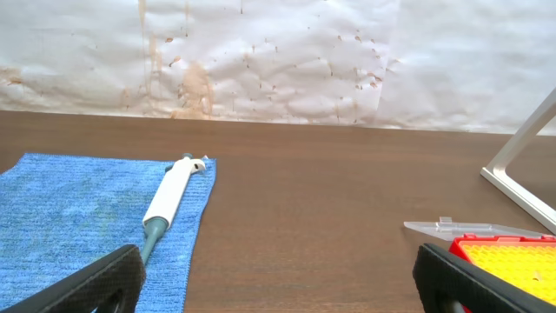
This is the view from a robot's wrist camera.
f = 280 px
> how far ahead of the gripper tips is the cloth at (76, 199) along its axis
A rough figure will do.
Roughly 21 centimeters
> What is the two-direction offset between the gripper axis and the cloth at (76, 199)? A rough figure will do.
27 centimeters to the left and 14 centimeters down
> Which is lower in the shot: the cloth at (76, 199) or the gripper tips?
The gripper tips
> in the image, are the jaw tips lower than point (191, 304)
No
